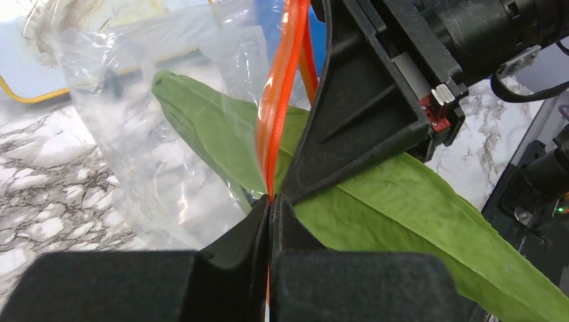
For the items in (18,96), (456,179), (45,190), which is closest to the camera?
(45,190)

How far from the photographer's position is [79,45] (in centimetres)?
37.5

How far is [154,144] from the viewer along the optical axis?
0.368 meters

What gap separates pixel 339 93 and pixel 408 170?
2.07 inches

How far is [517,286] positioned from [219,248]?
5.08 inches

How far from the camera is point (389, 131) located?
0.138 m

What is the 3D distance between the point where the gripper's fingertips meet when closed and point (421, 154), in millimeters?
93

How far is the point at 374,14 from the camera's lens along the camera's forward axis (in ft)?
0.457

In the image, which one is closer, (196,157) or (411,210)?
(411,210)

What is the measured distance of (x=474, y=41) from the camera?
0.138m

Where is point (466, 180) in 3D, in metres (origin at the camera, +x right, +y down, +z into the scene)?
(0.282, 0.025, 0.454)

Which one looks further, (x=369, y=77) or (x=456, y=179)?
(x=456, y=179)

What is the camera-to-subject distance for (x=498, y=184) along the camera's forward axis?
1.507ft

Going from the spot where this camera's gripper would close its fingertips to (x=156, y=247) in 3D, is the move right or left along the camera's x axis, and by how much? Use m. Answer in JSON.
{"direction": "left", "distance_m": 0.138}

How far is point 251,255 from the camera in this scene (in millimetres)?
74

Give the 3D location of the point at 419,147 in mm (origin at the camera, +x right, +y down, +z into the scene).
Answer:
(77, -10, 167)

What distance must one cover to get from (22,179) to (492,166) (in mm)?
665

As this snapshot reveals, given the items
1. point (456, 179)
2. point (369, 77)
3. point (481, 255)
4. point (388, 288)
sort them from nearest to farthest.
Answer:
point (388, 288) < point (481, 255) < point (369, 77) < point (456, 179)

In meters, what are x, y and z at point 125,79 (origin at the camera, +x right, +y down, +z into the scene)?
(-0.211, -0.111, 0.375)

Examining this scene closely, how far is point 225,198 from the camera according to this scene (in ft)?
1.198

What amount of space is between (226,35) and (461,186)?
0.417 metres

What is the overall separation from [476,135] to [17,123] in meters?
0.696

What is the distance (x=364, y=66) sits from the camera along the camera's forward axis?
15.0cm

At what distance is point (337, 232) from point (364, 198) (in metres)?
0.022

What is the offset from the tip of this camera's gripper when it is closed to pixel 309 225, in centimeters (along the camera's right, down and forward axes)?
(1.9, 1.3, 0.1)

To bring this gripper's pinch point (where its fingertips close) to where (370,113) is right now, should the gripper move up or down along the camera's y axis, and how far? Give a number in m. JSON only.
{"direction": "up", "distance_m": 0.044}

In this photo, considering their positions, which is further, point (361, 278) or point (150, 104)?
point (150, 104)
